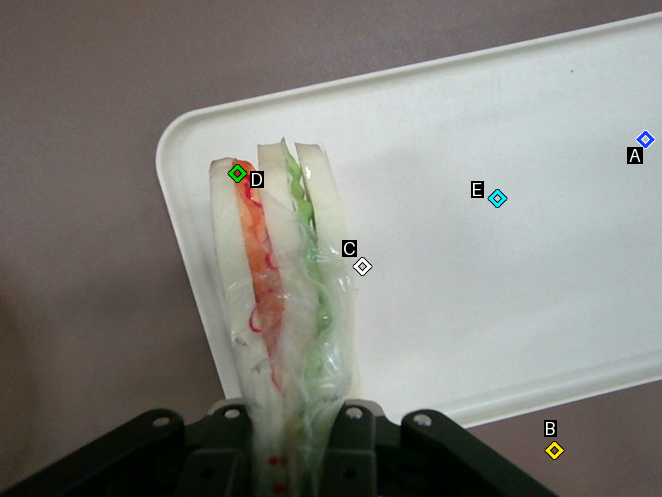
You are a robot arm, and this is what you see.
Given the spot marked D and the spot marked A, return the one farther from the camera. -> the spot marked A
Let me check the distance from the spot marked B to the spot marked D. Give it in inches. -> 13.6 in
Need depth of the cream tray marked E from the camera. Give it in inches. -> 11.2 in
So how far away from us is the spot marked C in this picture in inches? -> 11.3 in
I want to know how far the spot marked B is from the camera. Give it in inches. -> 13.2 in
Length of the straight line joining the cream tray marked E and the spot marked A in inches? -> 4.5 in
